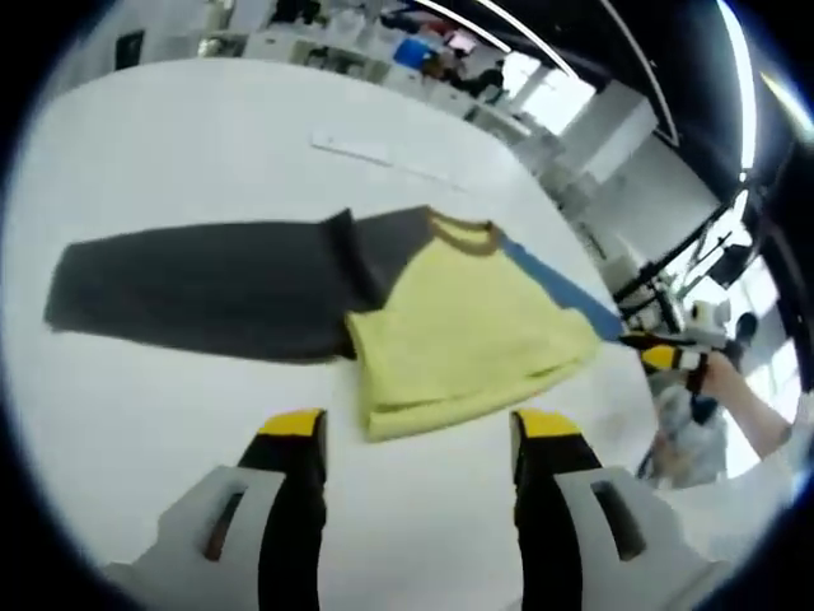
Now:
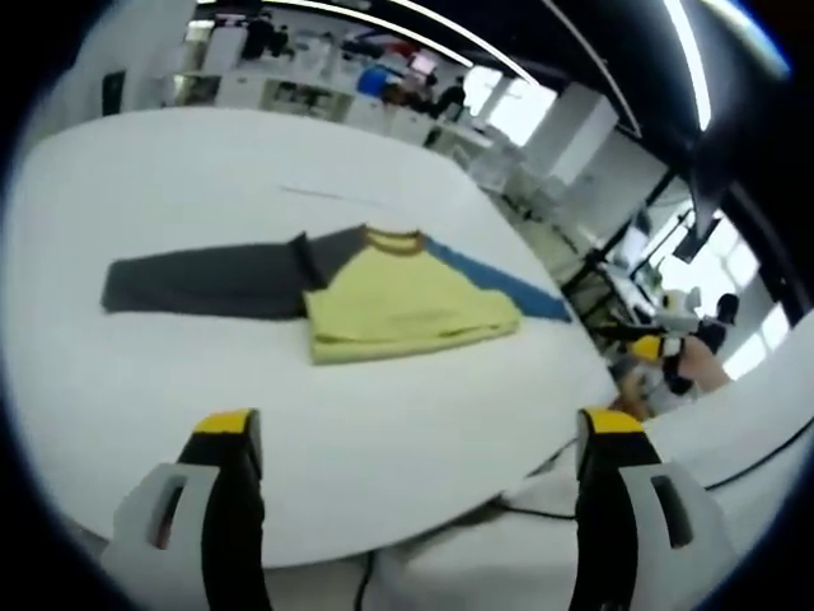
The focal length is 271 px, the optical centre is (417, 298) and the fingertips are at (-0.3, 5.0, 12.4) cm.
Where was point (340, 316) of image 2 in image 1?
[407, 358]
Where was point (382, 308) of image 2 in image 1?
[461, 340]
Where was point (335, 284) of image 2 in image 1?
[394, 300]
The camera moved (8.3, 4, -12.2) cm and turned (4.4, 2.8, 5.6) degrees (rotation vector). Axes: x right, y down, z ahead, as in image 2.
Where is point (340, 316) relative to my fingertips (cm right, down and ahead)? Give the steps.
Match in image 1: (407, 358)
Lens distortion: small
Corrected for the turn = (407, 358) rotated by (-4.4, -2.8, -5.6) degrees = (400, 382)
Shift in y = 382 - 316 = 66 px
Pixels from centre = 382 - 298 = 84 px
Depth = (focal length × move down - pixels from centre × move ahead) / shift = (271 × 4 - 84 × (-12.2)) / 66 = (1084 - (-1024.8)) / 66 = 2108.8 / 66 = 32.0 cm
Right of the camera ≈ -9.5 cm
Down from the camera ≈ 2.1 cm
Offset = (right, down, depth) - fingertips = (-9.5, 2.1, 32.0) - (-0.3, 5.0, 12.4) = (-9.2, -2.9, 19.6) cm
Would closing now pinch that exact spot? no
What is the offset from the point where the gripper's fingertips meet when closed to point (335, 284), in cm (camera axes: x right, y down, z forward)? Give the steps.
Match in image 1: (394, 300)
Lens distortion: too large to triangulate
Depth ≈ 35.7 cm
Right of the camera ≈ -11.3 cm
Down from the camera ≈ -1.9 cm
Offset = (right, down, depth) - fingertips = (-11.3, -1.9, 35.7) - (-0.3, 5.0, 12.4) = (-11.0, -6.9, 23.3) cm
Would closing now pinch that exact spot? no
